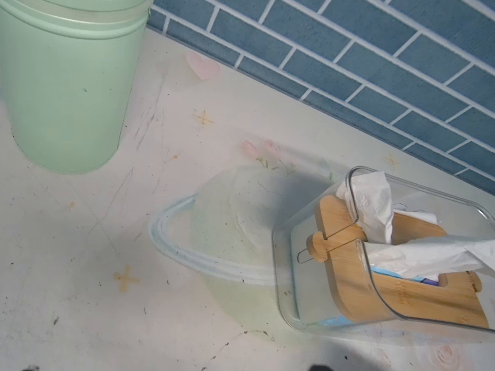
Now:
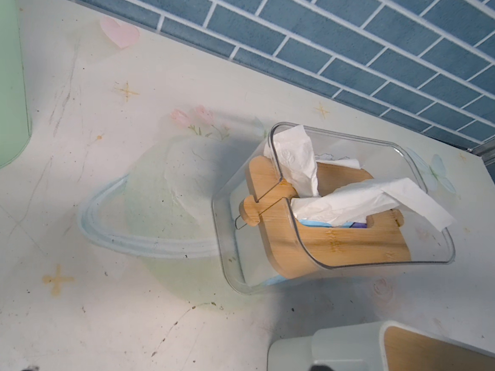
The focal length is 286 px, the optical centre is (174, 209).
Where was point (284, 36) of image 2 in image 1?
[360, 85]
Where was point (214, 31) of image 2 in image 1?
[289, 73]
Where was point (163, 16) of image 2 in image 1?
[243, 55]
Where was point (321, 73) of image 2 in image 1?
[394, 124]
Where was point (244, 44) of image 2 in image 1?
[317, 88]
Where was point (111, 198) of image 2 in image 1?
[179, 212]
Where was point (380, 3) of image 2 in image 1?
[469, 62]
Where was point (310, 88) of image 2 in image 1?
[381, 137]
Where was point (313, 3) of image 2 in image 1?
[395, 56]
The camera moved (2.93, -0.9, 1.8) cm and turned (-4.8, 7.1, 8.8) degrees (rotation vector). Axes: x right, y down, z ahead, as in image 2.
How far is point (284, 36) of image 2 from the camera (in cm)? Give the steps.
Match in image 1: (360, 85)
Lens distortion: small, but non-square pixels can throw off triangulation
Estimated depth ≈ 44.7 cm
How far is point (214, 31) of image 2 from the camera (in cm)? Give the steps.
Match in image 1: (289, 73)
Lens distortion: small, but non-square pixels can throw off triangulation
Estimated depth ≈ 44.2 cm
